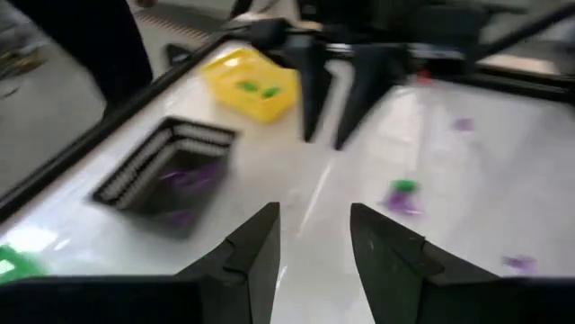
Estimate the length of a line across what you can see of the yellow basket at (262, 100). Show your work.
Actual size ~ 16.2 cm
Opposite edges: (209, 63), (293, 104)
Size in pixels = sqrt((293 - 209)**2 + (104 - 63)**2) = 93 px
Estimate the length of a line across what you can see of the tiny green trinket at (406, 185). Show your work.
Actual size ~ 3.2 cm
Opposite edges: (393, 185), (418, 185)
Size in pixels = 418 - 393 = 25 px
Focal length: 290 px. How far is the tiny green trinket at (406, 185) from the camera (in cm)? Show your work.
Depth = focal length * actual size / size in pixels = 290 * 3.2 / 25 = 37.1 cm
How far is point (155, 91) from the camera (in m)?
0.526
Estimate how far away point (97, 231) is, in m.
0.336
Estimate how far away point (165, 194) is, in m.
0.371
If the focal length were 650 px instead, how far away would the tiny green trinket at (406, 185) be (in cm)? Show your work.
Depth = focal length * actual size / size in pixels = 650 * 3.2 / 25 = 83.2 cm
